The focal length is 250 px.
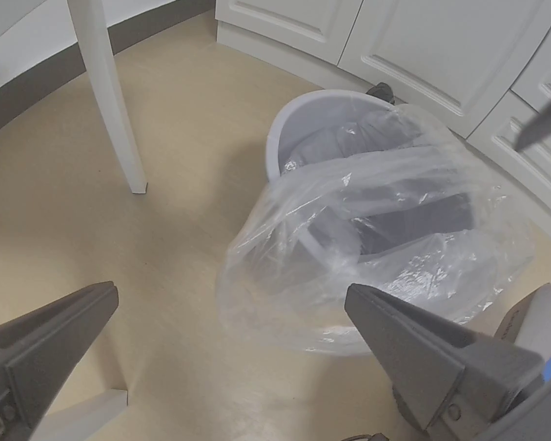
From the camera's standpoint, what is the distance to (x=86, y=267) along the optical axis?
1.087ft

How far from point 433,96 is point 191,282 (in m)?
0.68

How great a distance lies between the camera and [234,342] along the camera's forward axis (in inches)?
14.05

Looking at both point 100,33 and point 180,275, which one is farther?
point 180,275

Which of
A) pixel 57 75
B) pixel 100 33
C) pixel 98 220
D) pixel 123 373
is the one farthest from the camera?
pixel 57 75

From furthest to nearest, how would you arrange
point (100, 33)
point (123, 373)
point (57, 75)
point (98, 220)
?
point (57, 75), point (98, 220), point (123, 373), point (100, 33)

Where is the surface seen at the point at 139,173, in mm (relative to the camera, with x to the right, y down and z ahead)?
(-220, -71, 369)

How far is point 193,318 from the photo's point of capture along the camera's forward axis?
1.161ft

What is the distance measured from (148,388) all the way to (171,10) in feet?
3.35

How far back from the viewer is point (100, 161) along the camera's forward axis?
0.41 meters

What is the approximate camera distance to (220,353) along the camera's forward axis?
1.133ft

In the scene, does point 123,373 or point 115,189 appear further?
point 115,189

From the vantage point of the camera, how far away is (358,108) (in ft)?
0.93

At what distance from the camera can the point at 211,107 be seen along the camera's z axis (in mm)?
539

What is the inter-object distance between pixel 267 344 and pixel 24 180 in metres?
0.53

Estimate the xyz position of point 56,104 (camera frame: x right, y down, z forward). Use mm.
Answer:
(-532, -262, 427)

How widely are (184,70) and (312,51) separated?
359mm

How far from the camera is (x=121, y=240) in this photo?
1.199 feet

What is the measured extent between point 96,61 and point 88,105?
15.19 inches

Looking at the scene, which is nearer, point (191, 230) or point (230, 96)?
point (191, 230)

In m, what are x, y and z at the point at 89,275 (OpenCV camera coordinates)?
(-0.278, 0.099, 0.329)

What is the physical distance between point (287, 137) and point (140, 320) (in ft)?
1.05

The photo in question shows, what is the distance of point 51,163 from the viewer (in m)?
0.37
